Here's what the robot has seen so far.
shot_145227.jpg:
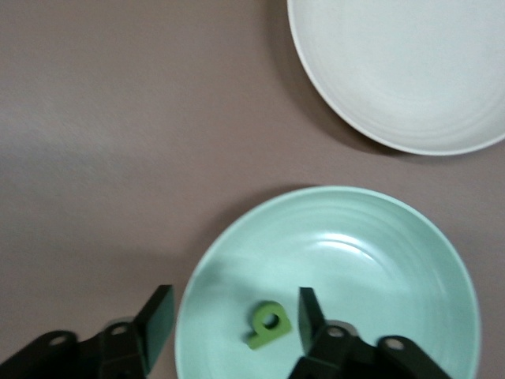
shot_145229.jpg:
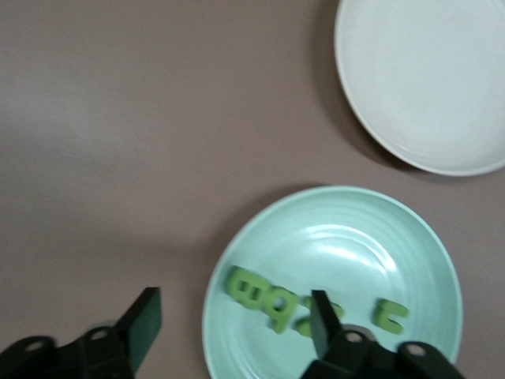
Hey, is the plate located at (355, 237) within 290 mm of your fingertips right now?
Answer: yes
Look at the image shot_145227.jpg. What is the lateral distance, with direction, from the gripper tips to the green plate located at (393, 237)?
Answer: 107 mm to the right
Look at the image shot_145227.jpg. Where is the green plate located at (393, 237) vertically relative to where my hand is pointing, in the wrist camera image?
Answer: 27 mm up
